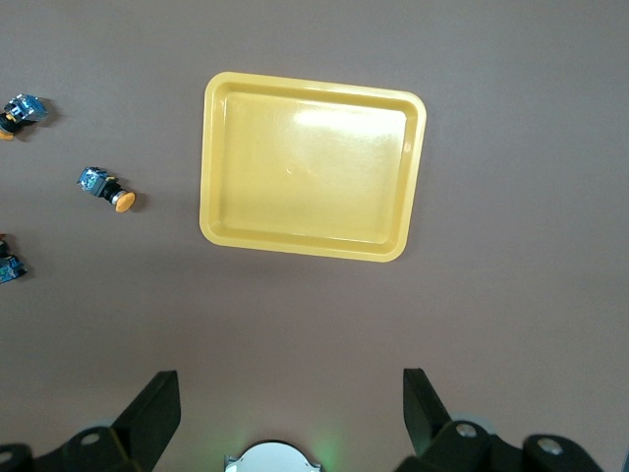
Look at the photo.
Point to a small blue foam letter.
Can't see any small blue foam letter.
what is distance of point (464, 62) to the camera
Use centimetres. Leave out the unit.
57.3
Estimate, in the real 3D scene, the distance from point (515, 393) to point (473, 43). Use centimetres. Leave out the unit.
61.0
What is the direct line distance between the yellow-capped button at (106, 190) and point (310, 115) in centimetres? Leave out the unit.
34.2
